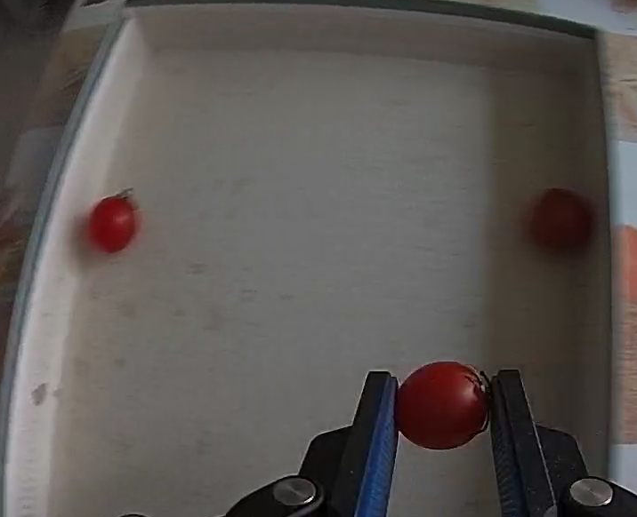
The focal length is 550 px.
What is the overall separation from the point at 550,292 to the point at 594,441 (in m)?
0.06

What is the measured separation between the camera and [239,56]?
24.3 centimetres

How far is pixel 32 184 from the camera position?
0.25m

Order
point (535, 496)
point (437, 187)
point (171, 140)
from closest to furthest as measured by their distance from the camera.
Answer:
point (535, 496), point (437, 187), point (171, 140)

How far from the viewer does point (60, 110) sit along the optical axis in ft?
0.84

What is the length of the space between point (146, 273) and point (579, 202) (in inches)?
6.73

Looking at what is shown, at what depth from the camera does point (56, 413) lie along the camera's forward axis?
0.683 ft

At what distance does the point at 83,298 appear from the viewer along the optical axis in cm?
22.0

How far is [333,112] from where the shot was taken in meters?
0.23

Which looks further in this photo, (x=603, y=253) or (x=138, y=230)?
(x=138, y=230)

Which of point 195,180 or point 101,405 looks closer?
point 101,405

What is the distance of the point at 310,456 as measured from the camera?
9.8 centimetres

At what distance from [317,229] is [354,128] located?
0.05 meters

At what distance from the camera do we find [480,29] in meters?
0.21

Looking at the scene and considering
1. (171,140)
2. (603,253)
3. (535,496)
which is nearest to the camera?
(535,496)

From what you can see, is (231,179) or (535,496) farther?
(231,179)

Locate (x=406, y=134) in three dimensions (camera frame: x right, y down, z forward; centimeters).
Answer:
(3.5, -5.1, 21.9)

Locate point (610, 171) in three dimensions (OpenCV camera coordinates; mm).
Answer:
(99, -30, 168)

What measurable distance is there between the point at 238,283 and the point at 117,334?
56 millimetres

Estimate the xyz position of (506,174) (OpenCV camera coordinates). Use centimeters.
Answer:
(7.4, -3.4, 20.7)

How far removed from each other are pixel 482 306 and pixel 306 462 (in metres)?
0.12

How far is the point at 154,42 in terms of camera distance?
249 millimetres
